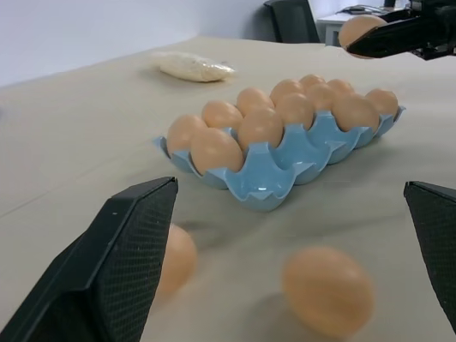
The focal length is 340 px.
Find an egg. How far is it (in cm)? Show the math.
Pixel: (328, 290)
Edges: (292, 255), (363, 325)
Span in pixels = √((363 - 292)² + (325 - 255)²) = 100 px
True span ≈ 4.6 cm
Distance from the camera = focal length × true span / span in pixels = 340 × 4.6 / 100 = 15.6 cm
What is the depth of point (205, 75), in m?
0.573
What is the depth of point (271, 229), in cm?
24.2
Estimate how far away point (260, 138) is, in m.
0.288
